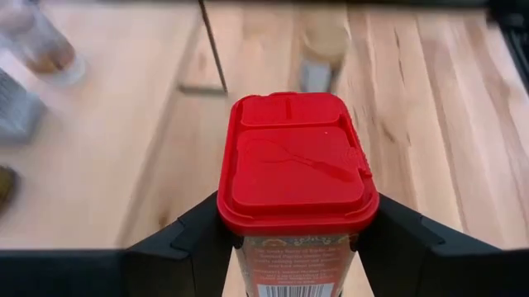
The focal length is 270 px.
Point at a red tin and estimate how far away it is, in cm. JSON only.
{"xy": [295, 168], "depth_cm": 7.8}
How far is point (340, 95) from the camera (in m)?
0.411
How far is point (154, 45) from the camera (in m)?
0.261
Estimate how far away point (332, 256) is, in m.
0.081
